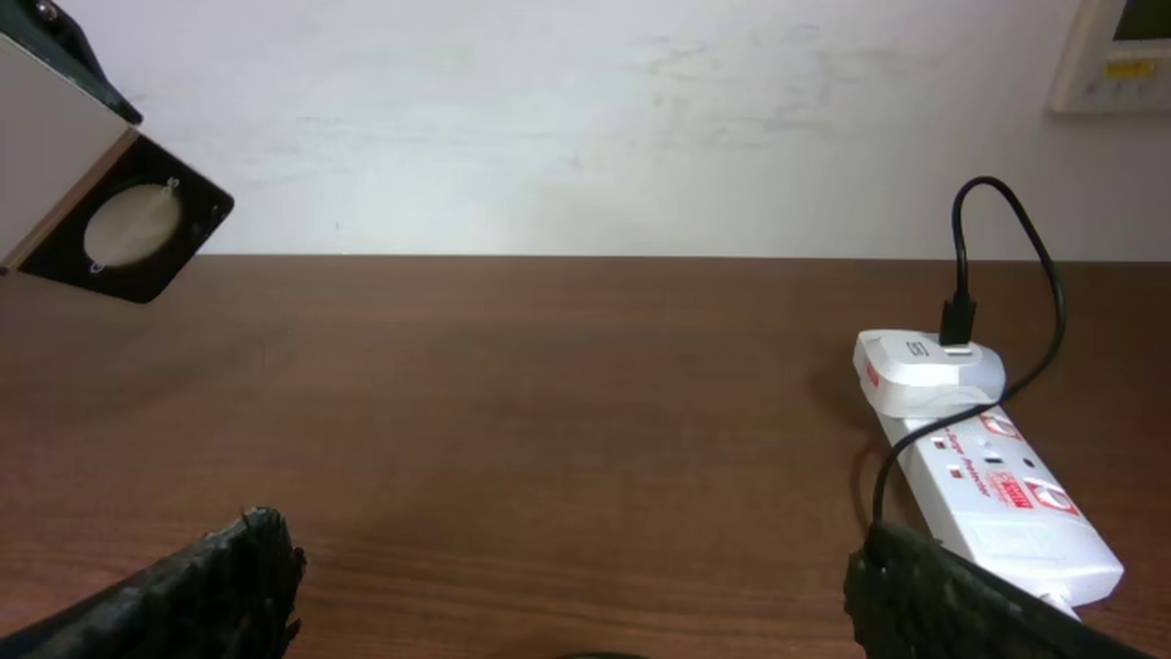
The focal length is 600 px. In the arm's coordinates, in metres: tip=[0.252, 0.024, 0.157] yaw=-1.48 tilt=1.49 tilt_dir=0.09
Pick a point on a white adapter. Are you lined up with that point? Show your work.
White adapter: pixel (1001, 515)
Going straight down, the gripper lands: below the image
Gap right in the image ≈ 0.188 m
Gap up in the image ≈ 0.132 m
Image right, in the arm's axes = (cos(yaw), sin(yaw)) = (cos(-1.48), sin(-1.48)) = (0.091, -0.996)
Image up, in the arm's axes = (-sin(yaw), cos(yaw)) = (0.996, 0.091)
Move = gap right * image right + gap up * image up = 0.188 * (0.091, -0.996) + 0.132 * (0.996, 0.091) = (0.149, -0.175) m
Goal = tip + move = (0.252, 0.024) + (0.149, -0.175) = (0.401, -0.151) m
Length of the move = sqrt(0.149^2 + (-0.175)^2) = 0.230 m
Lined up (within 0.02 m)? 0.230 >= 0.02, so no
